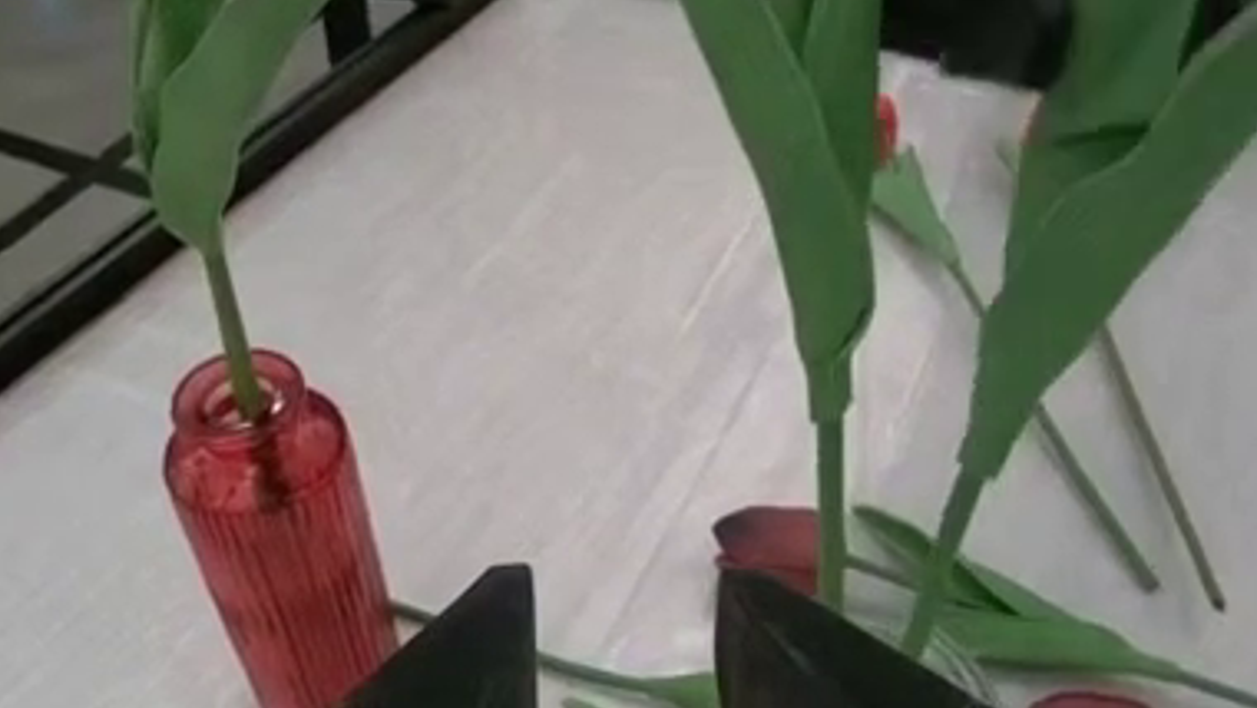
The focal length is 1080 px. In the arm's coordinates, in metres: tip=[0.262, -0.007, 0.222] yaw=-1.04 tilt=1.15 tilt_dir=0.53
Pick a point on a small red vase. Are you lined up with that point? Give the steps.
Small red vase: pixel (272, 531)
Going straight down, the gripper lands: below the picture
Offset right in the picture ≈ -0.080 m
Offset up in the picture ≈ 0.123 m
Picture right, in the arm's axes = (cos(yaw), sin(yaw)) = (cos(-1.04), sin(-1.04)) = (0.506, -0.862)
Picture up, in the arm's axes = (-sin(yaw), cos(yaw)) = (0.862, 0.506)
Move = offset right × picture right + offset up × picture up = -0.080 × (0.506, -0.862) + 0.123 × (0.862, 0.506) = (0.066, 0.131) m
Target = tip + move = (0.262, -0.007) + (0.066, 0.131) = (0.328, 0.124) m
Length of the move = √(0.066² + 0.131²) = 0.147 m
Lined up (within 0.02 m)? 0.147 ≥ 0.02, so no
